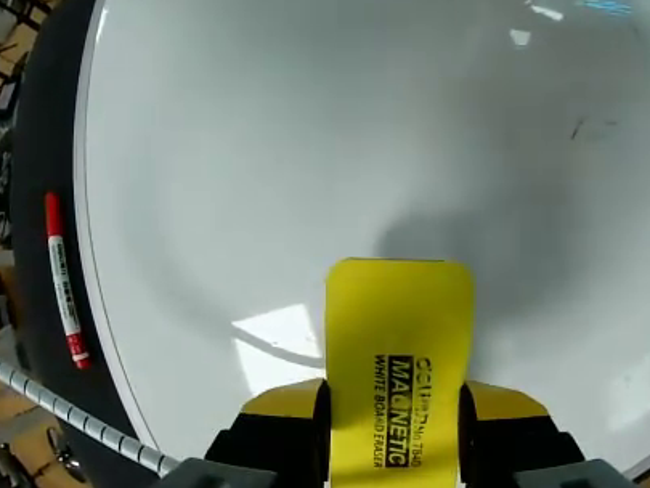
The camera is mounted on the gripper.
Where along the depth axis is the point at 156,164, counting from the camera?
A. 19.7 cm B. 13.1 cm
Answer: A.
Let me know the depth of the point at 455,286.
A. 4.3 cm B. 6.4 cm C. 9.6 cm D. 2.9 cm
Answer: C.
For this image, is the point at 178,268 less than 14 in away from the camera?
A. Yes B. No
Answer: A.
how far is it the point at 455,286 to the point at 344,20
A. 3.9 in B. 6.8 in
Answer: B.
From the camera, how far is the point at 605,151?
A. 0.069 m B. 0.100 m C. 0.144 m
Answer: C.
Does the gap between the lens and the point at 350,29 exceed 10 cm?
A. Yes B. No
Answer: A.
